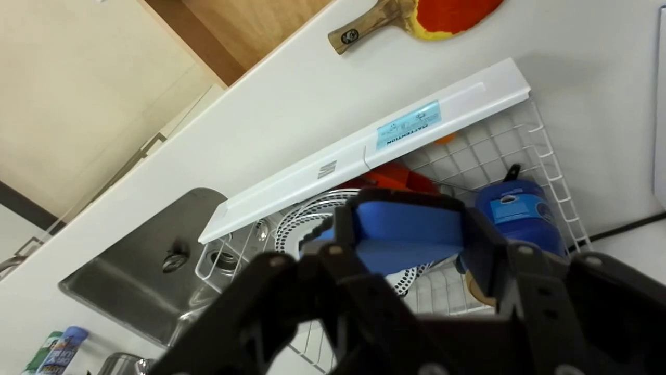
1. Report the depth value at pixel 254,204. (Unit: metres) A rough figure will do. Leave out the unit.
0.63
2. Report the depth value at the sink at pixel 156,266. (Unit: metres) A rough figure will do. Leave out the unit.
1.17
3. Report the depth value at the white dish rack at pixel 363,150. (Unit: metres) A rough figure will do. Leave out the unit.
0.54
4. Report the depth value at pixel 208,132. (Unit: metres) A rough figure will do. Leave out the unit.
0.68
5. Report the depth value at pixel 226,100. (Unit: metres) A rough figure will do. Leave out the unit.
0.64
